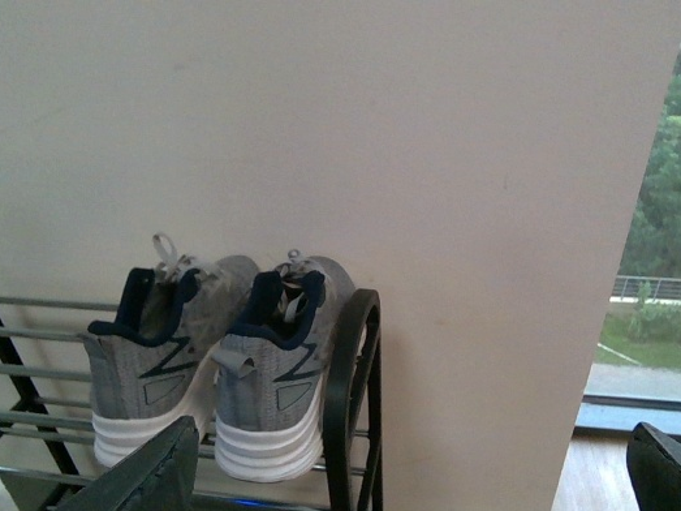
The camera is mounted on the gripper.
**How much does the wrist need to advance for the fingertips to be even with the grey shoe at (274, 352)? Tell me briefly.**
22.1 cm more.

**Which side of the fingers is the grey shoe at (274, 352) on, and how far over? Tell me briefly.**
7.6 cm to the left, more or less.

